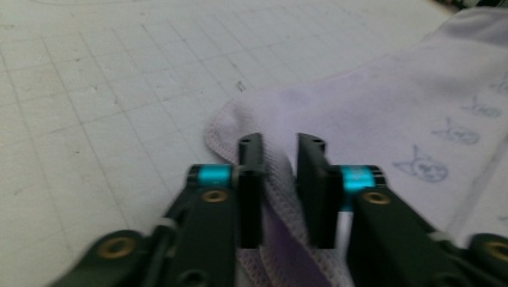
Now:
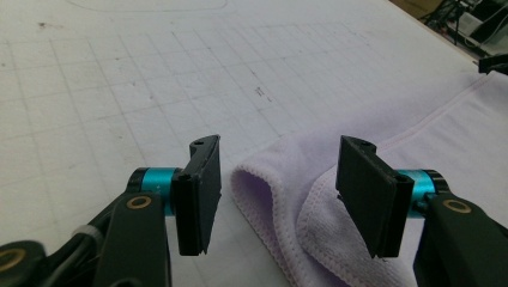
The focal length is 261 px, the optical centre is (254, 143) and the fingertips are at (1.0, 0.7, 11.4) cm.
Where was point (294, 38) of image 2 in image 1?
[281, 23]
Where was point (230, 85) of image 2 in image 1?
[207, 81]
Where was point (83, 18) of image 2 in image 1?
[38, 15]
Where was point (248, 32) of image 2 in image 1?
[229, 19]
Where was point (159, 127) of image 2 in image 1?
[124, 136]
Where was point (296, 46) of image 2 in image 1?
[283, 31]
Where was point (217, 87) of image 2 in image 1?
[192, 85]
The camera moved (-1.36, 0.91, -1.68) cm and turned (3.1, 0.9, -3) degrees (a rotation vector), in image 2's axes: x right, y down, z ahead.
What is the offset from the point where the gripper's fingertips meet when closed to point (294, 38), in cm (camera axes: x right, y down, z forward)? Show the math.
Same point in image 1: (281, 23)
Lens distortion: small
Without the rotation = (281, 23) rotated by (-3.1, -0.9, 3) degrees = (282, 41)
Disparity in x = 282 - 294 = -12 px
Pixels from centre = 282 - 254 = 28 px
Depth = (focal length · move right - pixels from centre · move ahead) / disparity = (261 · (-1.36) - 28 · (-1.68)) / (-12) = (-354.96 - (-47.04)) / (-12) = -307.92 / (-12) = 25.7 cm
Right of the camera = (x - centre x) · depth / focal length = (294 - 254) · 25.7 / 261 = 3.9 cm
Down from the camera = (y - centre y) · depth / focal length = (38 - 143) · 25.7 / 261 = -10.3 cm
Offset = (right, down, depth) - fingertips = (3.9, -10.3, 25.7) - (1.0, 0.7, 11.4) = (2.9, -11.0, 14.3) cm
Between the fingers? no
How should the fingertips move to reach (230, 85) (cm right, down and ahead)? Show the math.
Same point in image 1: (207, 81)
Lens distortion: small
Without the rotation = (207, 81) rotated by (-3.1, -0.9, 3) degrees = (206, 93)
Disparity in x = 206 - 230 = -24 px
Pixels from centre = 206 - 254 = -48 px
Depth = (focal length · move right - pixels from centre · move ahead) / disparity = (261 · (-1.36) - (-48) · (-1.68)) / (-24) = (-354.96 - 80.64) / (-24) = -435.6 / (-24) = 18.2 cm
Right of the camera = (x - centre x) · depth / focal length = (230 - 254) · 18.2 / 261 = -1.7 cm
Down from the camera = (y - centre y) · depth / focal length = (85 - 143) · 18.2 / 261 = -4.0 cm
Offset = (right, down, depth) - fingertips = (-1.7, -4.0, 18.2) - (1.0, 0.7, 11.4) = (-2.7, -4.7, 6.8) cm
Between the fingers? no
